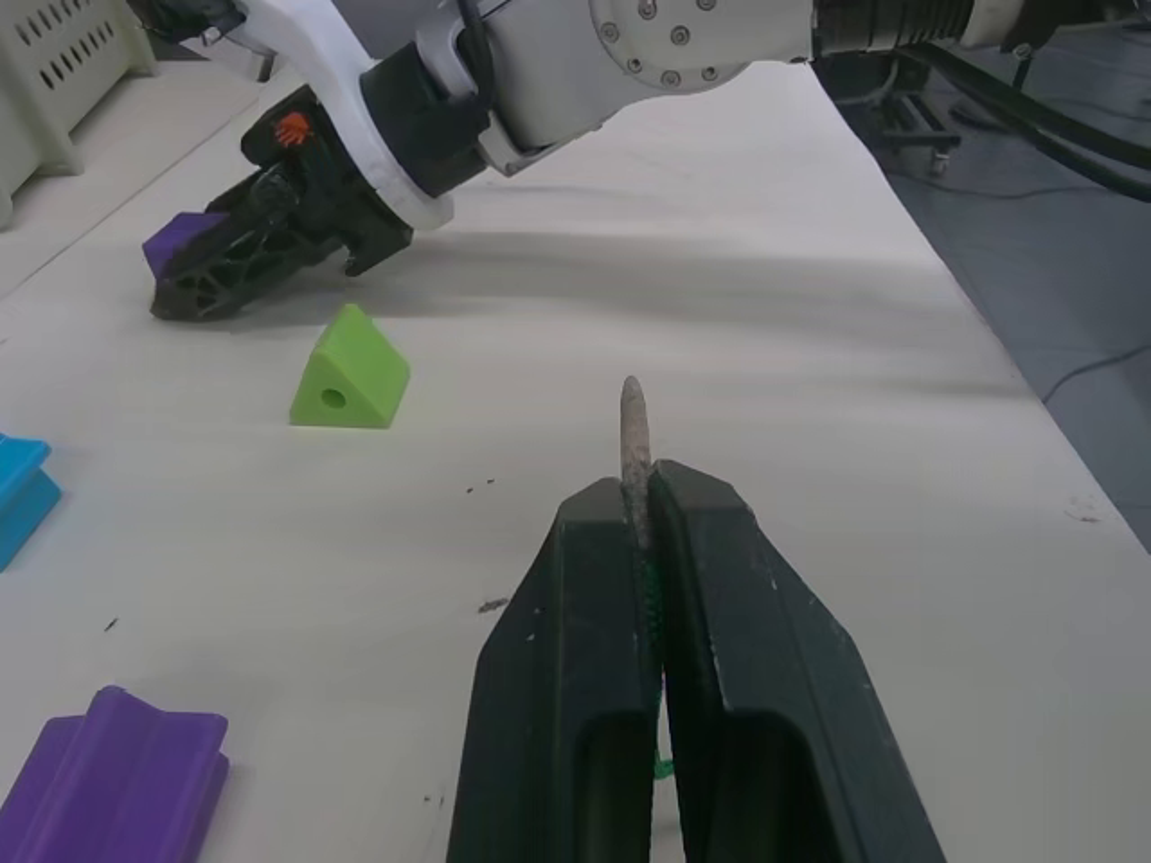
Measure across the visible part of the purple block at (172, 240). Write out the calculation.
Physical span ≈ 2.8 cm
Endpoints: (147, 263), (204, 214)
Span in the image = √((204 - 147)² + (263 - 214)²) = 75 px
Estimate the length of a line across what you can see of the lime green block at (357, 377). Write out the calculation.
Physical span ≈ 3.2 cm
Endpoints: (309, 358), (401, 395)
Span in the image = √((401 - 309)² + (395 - 358)²) = 99 px
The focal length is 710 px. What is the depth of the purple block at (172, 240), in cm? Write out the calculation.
Depth = focal length · physical span / span in the image = 710 · 2.8 / 75 = 26.5 cm
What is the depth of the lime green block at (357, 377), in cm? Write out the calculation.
Depth = focal length · physical span / span in the image = 710 · 3.2 / 99 = 22.9 cm
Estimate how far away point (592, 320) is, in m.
0.264
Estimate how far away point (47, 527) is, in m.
0.197
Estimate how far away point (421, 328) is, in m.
0.263
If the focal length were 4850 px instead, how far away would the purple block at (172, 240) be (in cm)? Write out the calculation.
Depth = focal length · physical span / span in the image = 4850 · 2.8 / 75 = 181.1 cm
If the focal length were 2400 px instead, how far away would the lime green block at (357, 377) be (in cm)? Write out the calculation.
Depth = focal length · physical span / span in the image = 2400 · 3.2 / 99 = 77.6 cm
